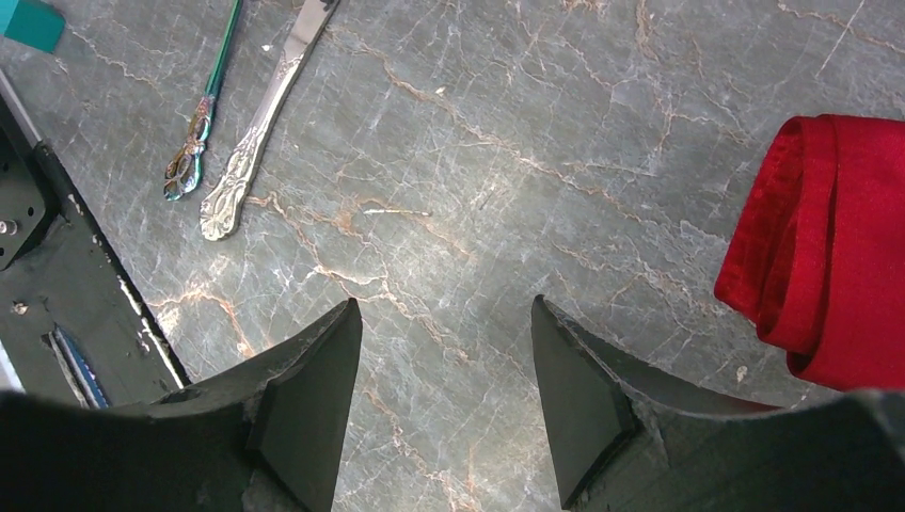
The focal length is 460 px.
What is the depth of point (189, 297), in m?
0.263
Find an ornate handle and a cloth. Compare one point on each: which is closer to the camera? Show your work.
Ornate handle: at (221, 205), depth ~ 25.0 cm
Cloth: at (812, 272), depth ~ 13.3 cm
Comparison: 13.3 < 25.0
Closer: cloth
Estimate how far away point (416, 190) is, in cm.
21.5
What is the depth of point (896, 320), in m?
0.126
